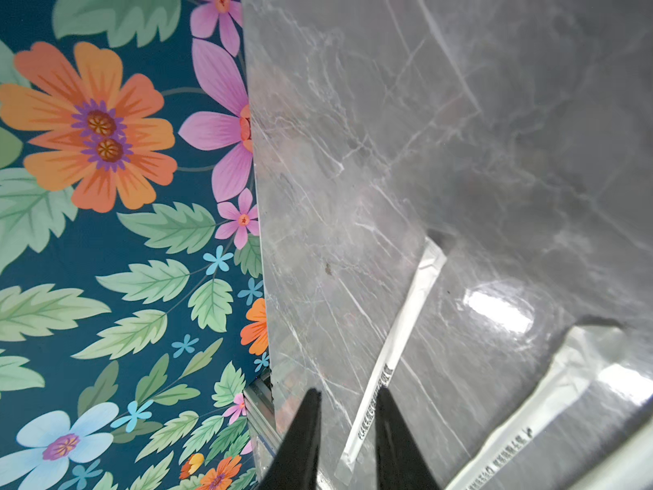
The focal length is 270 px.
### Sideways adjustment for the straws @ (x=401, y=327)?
right 2.8 cm

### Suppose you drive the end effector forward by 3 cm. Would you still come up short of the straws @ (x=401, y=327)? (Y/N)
Y

